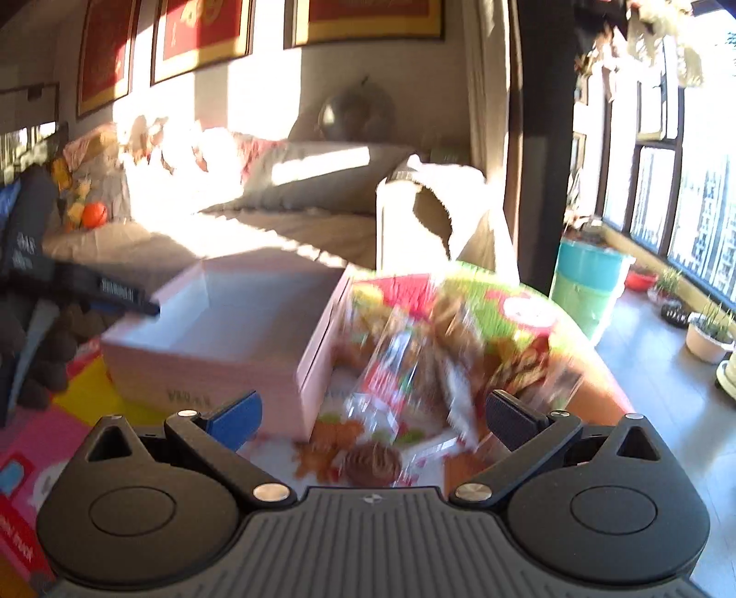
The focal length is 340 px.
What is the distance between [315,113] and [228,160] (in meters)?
0.443

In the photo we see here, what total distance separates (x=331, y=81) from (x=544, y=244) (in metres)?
1.147

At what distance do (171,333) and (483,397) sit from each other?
0.335 m

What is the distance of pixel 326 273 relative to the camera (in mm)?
375

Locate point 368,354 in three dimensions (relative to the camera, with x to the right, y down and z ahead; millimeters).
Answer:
(-4, 36, 285)

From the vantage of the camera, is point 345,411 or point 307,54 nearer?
point 345,411

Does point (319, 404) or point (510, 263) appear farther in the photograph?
point (510, 263)

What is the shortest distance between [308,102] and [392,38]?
0.485 metres

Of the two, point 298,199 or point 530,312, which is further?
point 298,199

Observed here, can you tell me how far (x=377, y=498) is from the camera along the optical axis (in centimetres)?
5.5

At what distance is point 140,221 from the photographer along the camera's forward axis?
4.454ft

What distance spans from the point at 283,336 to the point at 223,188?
1.262m

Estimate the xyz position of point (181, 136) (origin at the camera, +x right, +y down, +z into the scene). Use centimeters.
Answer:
(-95.6, -87.3, 136.2)

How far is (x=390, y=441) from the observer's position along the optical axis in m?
0.239

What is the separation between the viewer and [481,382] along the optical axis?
0.302 meters

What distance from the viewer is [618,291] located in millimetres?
1134

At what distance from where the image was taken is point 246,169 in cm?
129.3

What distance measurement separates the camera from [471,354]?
0.294 metres

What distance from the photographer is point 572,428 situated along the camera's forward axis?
0.074 m

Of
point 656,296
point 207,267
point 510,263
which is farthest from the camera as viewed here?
point 656,296

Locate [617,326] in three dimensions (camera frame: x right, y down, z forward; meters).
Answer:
(1.296, 0.080, 1.486)

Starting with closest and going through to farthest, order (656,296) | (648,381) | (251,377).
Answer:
(251,377)
(648,381)
(656,296)

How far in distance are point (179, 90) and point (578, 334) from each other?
2.060m
